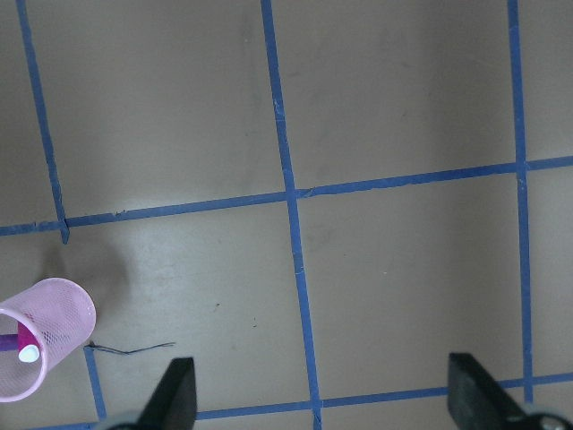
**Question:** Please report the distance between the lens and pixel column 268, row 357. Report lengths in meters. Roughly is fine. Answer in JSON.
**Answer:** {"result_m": 0.46}

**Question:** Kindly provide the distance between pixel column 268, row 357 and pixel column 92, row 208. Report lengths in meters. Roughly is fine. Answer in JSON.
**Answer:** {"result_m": 0.25}

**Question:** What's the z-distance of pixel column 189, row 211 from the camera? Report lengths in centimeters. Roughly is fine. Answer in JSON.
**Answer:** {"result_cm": 44}

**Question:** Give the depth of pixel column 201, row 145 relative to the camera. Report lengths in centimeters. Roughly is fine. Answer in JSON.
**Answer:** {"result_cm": 43}

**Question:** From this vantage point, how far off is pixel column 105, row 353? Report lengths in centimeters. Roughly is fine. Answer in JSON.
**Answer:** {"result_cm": 47}

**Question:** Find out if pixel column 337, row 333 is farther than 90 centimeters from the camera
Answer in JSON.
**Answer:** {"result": false}

